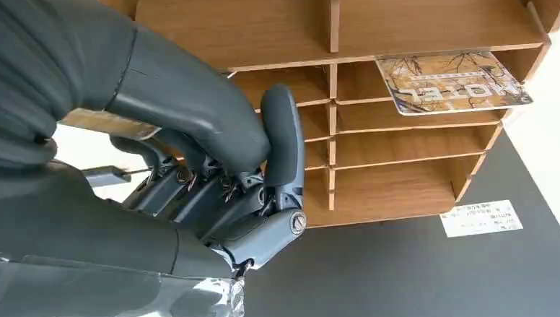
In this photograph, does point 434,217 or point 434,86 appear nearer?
point 434,86

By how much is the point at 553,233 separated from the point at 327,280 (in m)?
0.21

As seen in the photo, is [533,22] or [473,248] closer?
[533,22]

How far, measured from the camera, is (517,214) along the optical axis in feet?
0.96

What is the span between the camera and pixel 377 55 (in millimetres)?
150

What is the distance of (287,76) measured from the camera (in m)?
0.18

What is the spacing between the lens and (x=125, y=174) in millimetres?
493

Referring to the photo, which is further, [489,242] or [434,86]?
[489,242]

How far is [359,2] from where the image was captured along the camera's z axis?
16.5 centimetres

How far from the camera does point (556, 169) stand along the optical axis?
477 millimetres

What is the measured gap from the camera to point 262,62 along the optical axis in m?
0.15

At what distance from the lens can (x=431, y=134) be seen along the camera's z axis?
0.21 metres

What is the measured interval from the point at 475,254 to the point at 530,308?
53mm

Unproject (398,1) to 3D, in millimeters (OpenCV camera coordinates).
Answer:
(62, -81, 163)

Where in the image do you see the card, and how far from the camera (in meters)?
[450, 81], 0.137 meters

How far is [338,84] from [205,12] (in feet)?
0.27

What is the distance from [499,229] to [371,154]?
17.7 centimetres

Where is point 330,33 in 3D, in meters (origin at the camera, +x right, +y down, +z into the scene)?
(0.023, -0.058, 0.145)
